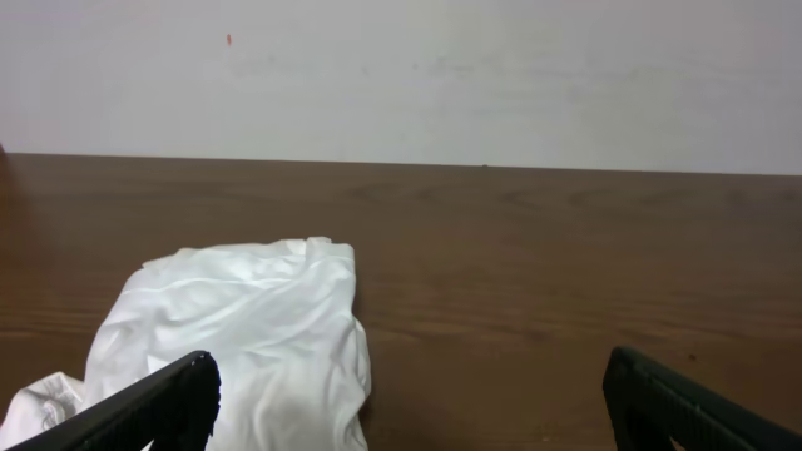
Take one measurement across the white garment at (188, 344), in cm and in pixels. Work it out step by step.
True size ≈ 16.5 cm
Edge pixels: (93, 344), (365, 344)
Size in pixels = 365 - 93 = 272 px
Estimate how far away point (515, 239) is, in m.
0.454
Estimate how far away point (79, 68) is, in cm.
54.1
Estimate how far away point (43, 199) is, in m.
0.484
